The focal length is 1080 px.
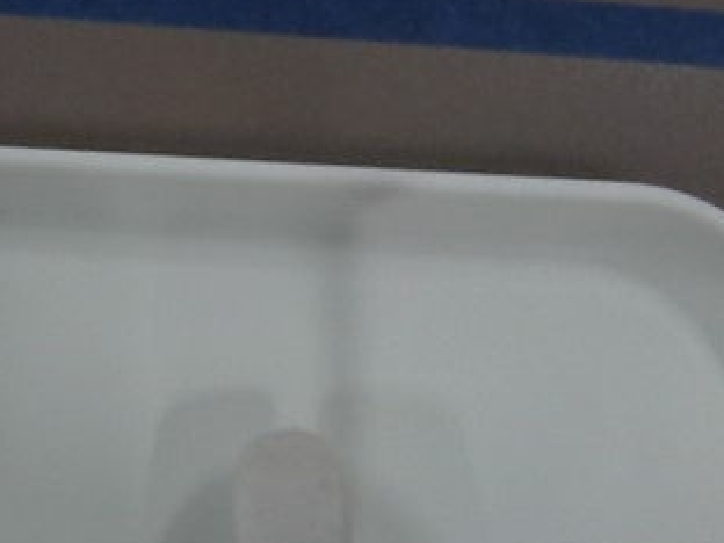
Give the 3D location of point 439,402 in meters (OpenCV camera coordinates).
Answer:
(0.012, 0.021, 0.178)

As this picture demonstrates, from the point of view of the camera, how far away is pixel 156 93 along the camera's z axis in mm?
179

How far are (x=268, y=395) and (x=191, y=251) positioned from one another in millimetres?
26

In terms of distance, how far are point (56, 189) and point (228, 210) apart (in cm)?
2.7

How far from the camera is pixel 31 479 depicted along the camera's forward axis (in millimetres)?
166

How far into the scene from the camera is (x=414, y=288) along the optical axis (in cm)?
17.9

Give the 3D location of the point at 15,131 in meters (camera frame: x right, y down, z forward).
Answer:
(-0.058, -0.024, 0.175)

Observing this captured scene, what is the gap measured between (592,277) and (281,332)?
0.052 m

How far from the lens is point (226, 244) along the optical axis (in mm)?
175

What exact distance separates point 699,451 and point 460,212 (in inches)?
2.16

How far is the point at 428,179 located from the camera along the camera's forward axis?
17.0 centimetres

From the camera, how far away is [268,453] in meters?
0.139

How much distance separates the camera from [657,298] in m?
0.184

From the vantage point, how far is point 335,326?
177 millimetres

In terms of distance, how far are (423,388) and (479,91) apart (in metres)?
0.051

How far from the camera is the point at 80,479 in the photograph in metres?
0.168

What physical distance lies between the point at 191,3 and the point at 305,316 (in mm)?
57

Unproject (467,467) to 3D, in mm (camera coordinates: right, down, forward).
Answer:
(17, 31, 177)
